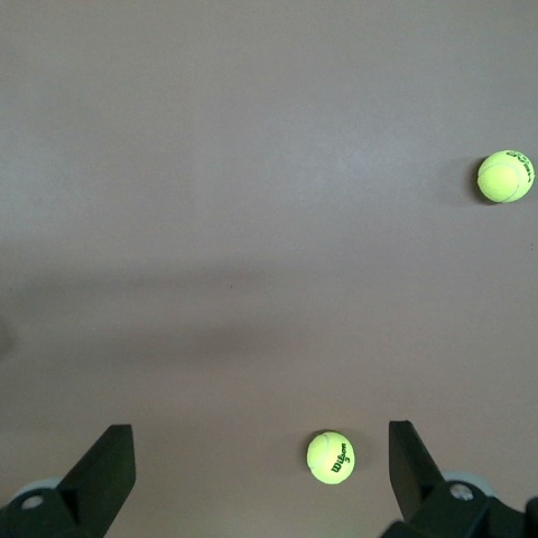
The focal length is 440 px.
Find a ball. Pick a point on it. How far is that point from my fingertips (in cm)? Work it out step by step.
Where the fingertips would meet: pixel (262, 428), depth ≈ 16.4 cm
Ball: pixel (332, 457), depth ≈ 60.0 cm
Ahead = object depth - fingertip depth = 60.0 - 16.4 = 43.6 cm
Right of the fingertips ≈ 6.9 cm
Down from the fingertips ≈ 20.0 cm
Distance = √(ahead² + right² + down²) = √(43.6² + 6.9² + 20.0²) = 48.5 cm
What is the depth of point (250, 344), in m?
0.63
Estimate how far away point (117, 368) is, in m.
0.63
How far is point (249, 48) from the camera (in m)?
0.56
